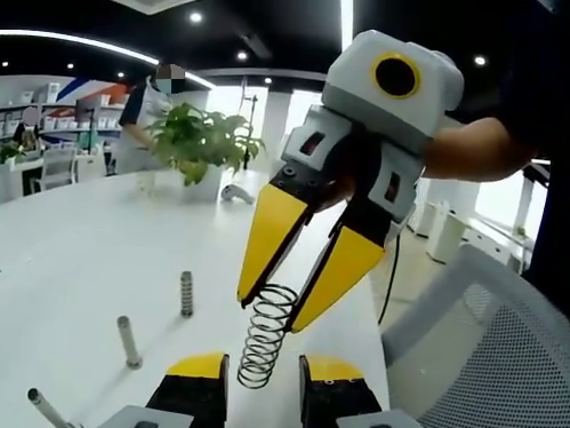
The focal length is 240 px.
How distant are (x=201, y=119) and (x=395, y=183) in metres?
0.731

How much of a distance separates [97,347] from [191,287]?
0.127 m

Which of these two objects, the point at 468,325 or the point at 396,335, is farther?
the point at 396,335

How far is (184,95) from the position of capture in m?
4.732

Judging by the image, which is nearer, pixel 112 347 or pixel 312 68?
pixel 112 347

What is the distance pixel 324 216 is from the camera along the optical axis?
822mm

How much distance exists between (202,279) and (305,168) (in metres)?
0.274

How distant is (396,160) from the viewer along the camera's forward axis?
0.439ft

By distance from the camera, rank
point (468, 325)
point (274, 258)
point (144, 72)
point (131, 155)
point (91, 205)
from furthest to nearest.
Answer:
point (144, 72) > point (131, 155) > point (91, 205) > point (468, 325) > point (274, 258)

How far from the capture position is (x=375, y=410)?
54 millimetres

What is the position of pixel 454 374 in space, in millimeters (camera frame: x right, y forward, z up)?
(185, 165, -160)

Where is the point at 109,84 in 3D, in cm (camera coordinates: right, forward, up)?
(-354.6, 351.0, 288.0)

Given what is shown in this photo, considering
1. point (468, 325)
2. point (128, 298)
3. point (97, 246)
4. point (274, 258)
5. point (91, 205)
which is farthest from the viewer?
point (91, 205)

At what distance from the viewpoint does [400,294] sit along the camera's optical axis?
6.618ft

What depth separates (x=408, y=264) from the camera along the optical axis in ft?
9.122

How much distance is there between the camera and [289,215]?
96mm

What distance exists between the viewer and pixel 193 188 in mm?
730

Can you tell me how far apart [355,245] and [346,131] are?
78 mm

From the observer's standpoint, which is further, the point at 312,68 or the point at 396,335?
the point at 312,68

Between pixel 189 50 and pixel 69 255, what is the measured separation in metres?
4.954

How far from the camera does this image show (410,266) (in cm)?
276.5

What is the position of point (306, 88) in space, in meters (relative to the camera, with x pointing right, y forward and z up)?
(0.489, 4.666, 2.686)

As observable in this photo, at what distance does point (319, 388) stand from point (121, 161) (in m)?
1.569
